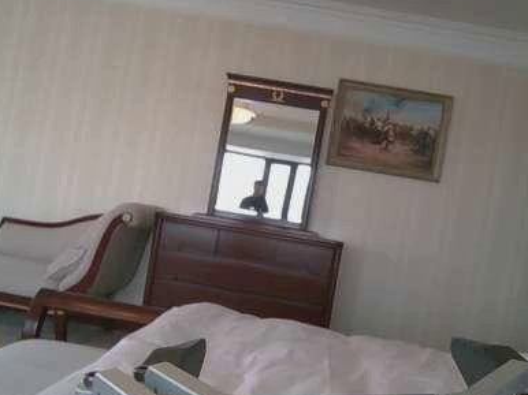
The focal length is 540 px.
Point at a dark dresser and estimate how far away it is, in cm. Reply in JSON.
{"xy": [260, 269], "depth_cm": 322.8}
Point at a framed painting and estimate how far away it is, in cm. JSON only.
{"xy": [387, 129], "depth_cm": 368.2}
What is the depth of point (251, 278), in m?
3.228
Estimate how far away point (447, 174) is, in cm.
369.1
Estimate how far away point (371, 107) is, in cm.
368.1
